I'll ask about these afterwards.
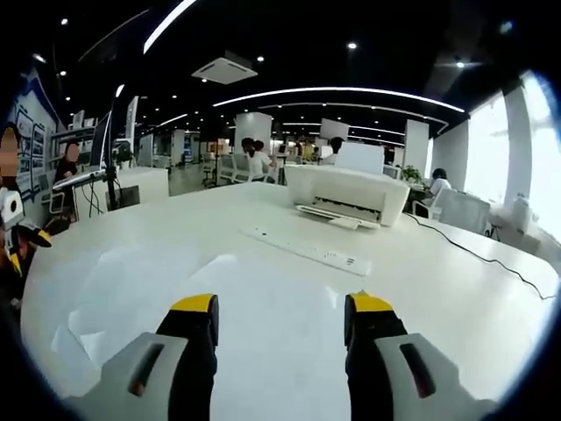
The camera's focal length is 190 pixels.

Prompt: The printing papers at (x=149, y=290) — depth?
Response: 7.8 in

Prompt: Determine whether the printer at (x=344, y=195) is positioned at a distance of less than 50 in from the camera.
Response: yes

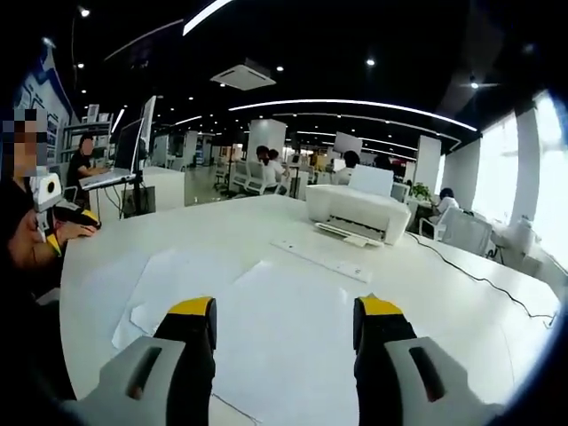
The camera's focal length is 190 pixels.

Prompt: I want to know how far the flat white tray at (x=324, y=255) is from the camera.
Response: 19.7 in

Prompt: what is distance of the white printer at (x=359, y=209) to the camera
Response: 26.4 in

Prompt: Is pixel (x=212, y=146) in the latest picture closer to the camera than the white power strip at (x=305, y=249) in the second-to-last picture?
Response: no

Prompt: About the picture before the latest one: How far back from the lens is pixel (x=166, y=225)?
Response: 16.1 in

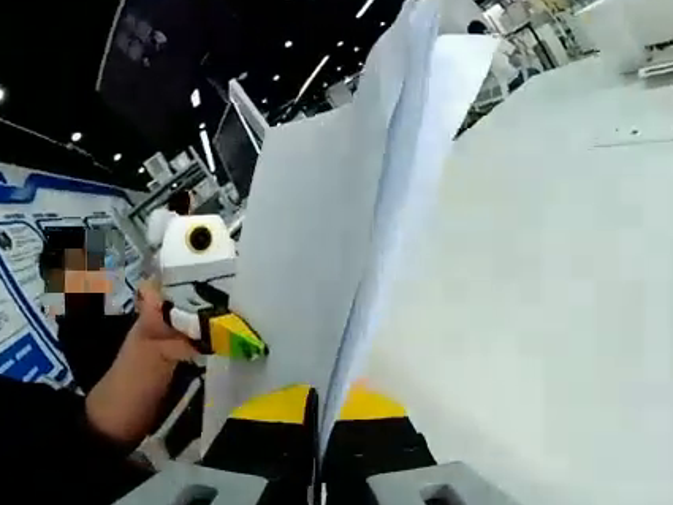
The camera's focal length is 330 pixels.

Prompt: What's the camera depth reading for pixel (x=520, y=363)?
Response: 7.2 in

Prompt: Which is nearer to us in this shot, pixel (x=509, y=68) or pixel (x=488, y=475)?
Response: pixel (x=488, y=475)

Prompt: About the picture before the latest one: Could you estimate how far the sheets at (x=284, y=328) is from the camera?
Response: 9.7 in

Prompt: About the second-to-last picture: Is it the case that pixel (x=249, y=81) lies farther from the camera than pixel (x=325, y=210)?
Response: yes

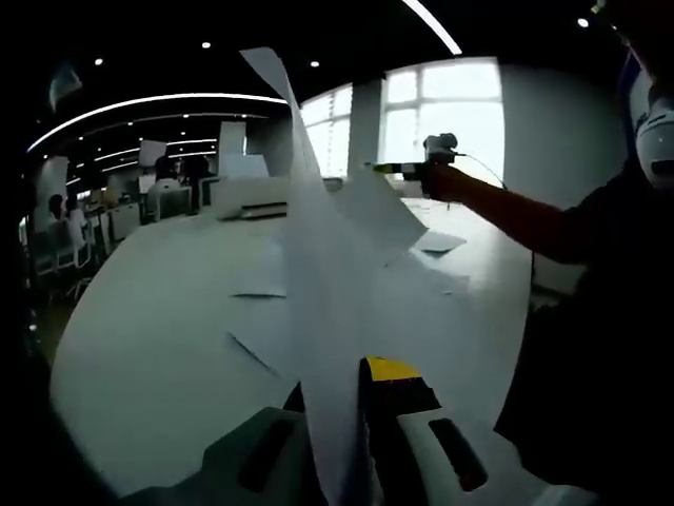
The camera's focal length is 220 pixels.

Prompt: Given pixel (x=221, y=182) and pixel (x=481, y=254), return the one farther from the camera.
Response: pixel (x=221, y=182)

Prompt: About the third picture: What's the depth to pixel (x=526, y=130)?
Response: 20.1 in

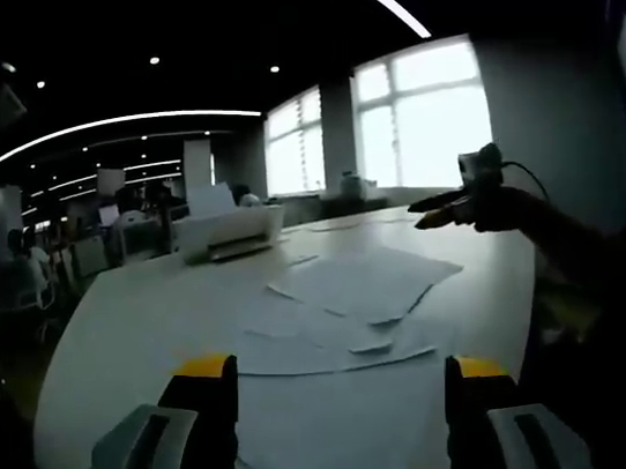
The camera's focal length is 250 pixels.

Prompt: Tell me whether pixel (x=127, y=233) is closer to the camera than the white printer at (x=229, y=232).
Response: no

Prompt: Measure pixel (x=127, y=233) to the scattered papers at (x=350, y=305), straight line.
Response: 94.2 in

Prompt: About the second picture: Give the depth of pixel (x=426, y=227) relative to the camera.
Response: 80.7 in

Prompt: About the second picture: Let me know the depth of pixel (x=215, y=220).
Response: 25.1 in

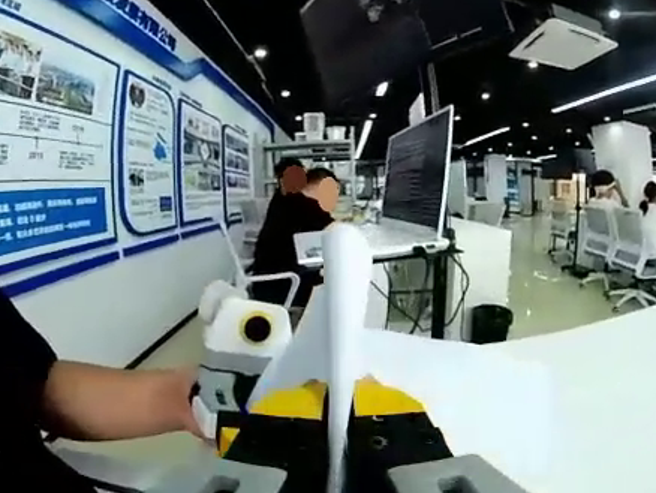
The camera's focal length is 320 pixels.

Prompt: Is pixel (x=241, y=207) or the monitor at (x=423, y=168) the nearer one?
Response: the monitor at (x=423, y=168)

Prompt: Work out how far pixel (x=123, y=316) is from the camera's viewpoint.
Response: 63.0 in

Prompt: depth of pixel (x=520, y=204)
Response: 175.4 in

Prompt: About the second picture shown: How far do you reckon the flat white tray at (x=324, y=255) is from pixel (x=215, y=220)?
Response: 15.5 in

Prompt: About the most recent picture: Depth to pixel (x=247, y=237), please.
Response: 145.6 in

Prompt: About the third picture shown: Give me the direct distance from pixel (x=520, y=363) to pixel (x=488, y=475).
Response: 3.0 in

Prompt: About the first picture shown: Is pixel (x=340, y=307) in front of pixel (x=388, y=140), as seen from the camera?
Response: yes

